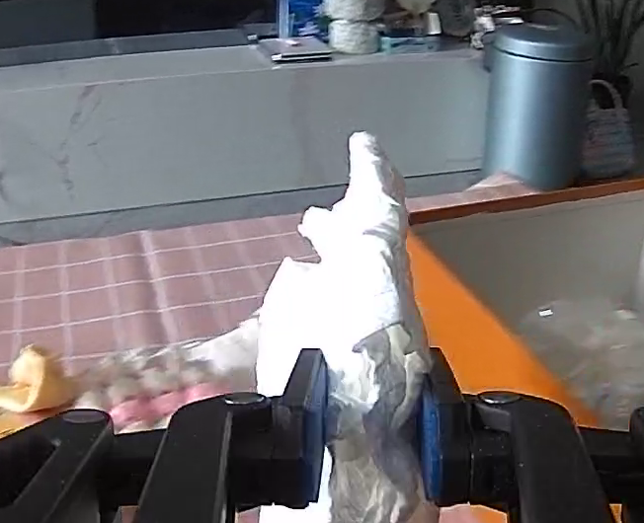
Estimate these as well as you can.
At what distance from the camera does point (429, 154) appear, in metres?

~1.84 m

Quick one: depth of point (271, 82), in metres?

~1.64 m

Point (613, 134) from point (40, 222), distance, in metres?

~1.45 m

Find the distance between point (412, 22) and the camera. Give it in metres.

~1.81 m

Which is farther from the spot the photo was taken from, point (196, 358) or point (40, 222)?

point (40, 222)

